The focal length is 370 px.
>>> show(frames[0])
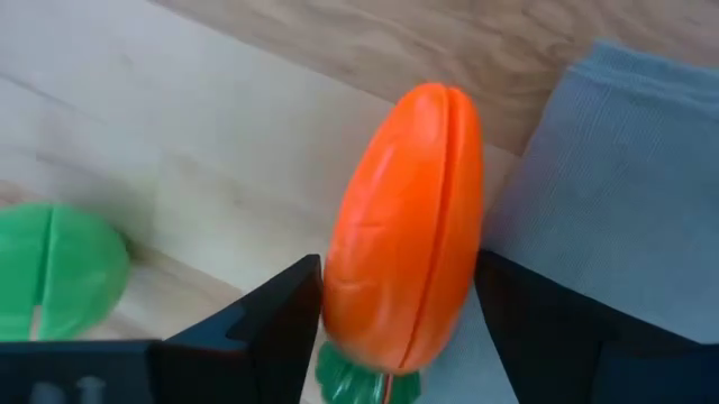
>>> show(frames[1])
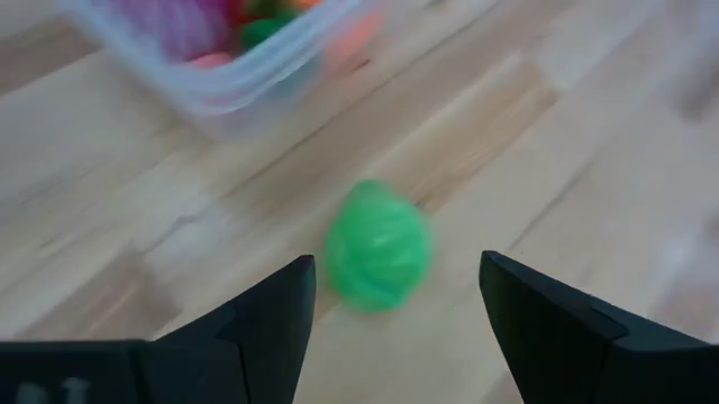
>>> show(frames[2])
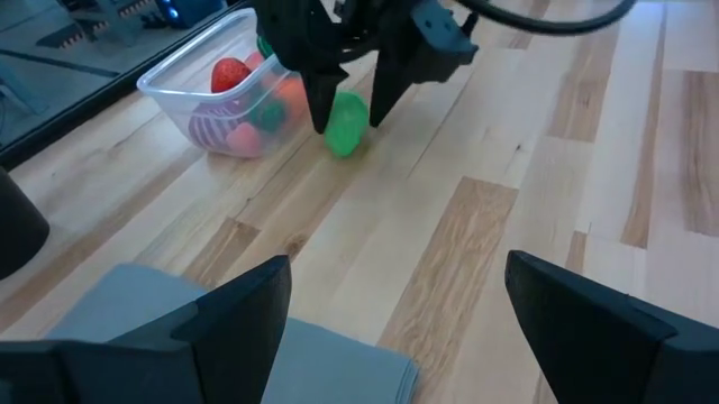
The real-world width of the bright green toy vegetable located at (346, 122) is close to 1.5 in.
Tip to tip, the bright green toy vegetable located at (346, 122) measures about 2.5 in.
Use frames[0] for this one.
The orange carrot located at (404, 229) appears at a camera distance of 3.1 in.
